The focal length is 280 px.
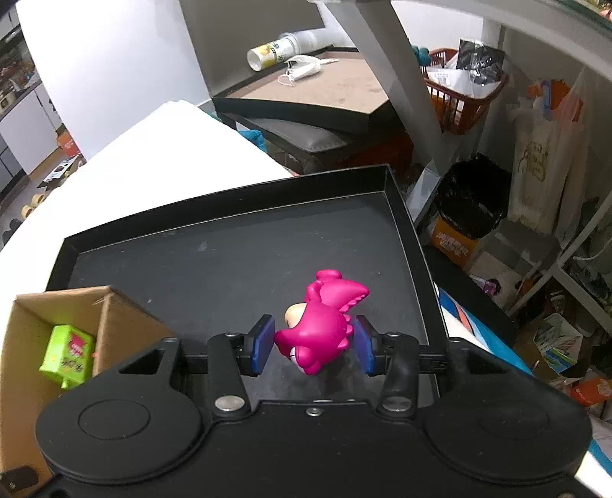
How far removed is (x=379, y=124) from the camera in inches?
13.51

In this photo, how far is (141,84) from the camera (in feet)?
3.429

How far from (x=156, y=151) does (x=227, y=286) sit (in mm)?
315

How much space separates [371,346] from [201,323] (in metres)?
0.167

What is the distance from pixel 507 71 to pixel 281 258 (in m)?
0.512

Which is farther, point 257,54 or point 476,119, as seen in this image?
point 257,54

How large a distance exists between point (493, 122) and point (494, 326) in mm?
429

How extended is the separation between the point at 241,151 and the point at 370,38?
8.52 inches

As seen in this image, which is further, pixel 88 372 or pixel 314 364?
pixel 88 372

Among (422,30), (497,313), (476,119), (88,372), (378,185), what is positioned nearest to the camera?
(88,372)

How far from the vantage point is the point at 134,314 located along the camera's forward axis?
14.6 cm

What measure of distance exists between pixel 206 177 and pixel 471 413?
35.2 centimetres

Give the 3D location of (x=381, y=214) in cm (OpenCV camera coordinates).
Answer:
(6.1, -3.5, 25.3)

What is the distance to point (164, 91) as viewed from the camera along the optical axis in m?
1.158

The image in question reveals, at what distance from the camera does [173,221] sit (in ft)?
0.878

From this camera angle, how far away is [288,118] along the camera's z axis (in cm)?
40.4

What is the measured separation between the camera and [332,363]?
7.51 inches

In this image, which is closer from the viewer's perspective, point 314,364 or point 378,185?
point 314,364

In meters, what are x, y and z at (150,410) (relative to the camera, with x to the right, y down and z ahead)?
(-0.036, 0.035, 0.048)

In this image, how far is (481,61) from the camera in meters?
0.355

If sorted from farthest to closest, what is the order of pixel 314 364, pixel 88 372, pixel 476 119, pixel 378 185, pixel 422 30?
pixel 422 30, pixel 476 119, pixel 378 185, pixel 88 372, pixel 314 364

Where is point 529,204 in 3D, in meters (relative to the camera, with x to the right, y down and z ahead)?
(0.360, -0.081, 0.374)

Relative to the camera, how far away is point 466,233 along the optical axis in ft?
1.726
